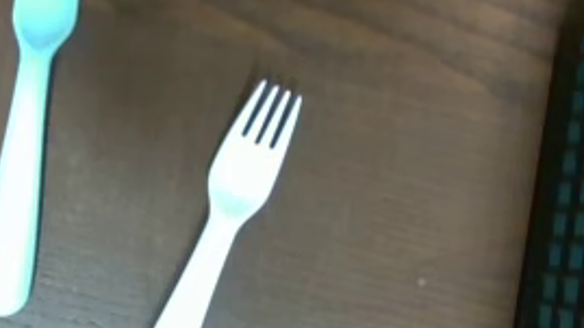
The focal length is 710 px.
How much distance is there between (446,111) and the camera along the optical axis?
1.019 ft

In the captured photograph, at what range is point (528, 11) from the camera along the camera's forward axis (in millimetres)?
321

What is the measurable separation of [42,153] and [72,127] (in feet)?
0.05

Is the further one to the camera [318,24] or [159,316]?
[318,24]

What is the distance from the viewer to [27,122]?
0.883 ft

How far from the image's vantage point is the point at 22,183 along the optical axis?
26.7 centimetres

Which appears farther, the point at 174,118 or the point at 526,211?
the point at 526,211

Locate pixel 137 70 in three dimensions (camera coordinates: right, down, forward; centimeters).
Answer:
(-6.4, -3.8, 28.3)

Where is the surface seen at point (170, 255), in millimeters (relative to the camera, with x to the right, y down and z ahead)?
(-50, 37, 281)

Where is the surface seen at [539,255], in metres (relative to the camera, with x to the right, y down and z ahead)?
(0.097, 0.037, 0.303)

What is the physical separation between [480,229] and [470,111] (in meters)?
0.05

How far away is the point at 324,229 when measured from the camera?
0.30 m

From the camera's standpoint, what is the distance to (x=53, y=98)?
10.81 inches

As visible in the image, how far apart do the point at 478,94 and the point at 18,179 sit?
7.64 inches

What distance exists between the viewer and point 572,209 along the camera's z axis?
283 mm

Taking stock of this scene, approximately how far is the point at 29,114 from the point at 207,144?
7.3 centimetres

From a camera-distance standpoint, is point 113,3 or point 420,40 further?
point 420,40

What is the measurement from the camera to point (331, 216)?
0.30 meters

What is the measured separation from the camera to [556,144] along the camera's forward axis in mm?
307

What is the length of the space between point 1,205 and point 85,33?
0.08 m
